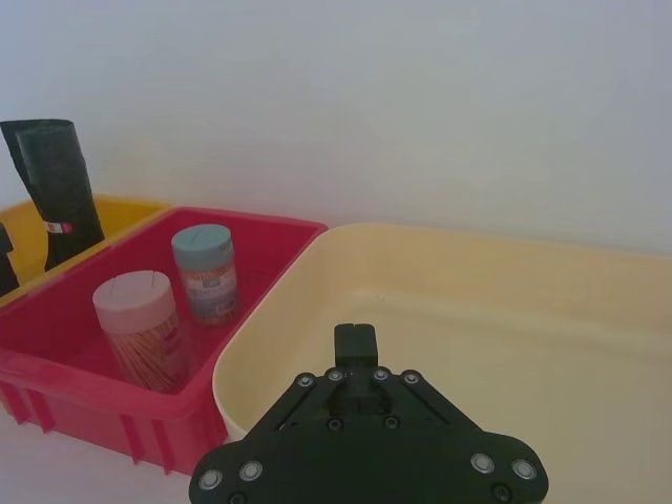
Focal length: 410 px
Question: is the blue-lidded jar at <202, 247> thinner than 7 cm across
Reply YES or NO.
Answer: YES.

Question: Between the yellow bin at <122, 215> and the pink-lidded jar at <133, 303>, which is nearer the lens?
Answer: The pink-lidded jar.

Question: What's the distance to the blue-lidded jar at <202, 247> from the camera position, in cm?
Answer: 33.4 cm.

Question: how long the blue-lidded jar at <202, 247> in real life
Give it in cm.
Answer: 8.7 cm.

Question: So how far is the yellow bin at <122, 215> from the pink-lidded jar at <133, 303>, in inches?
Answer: 9.5 in.

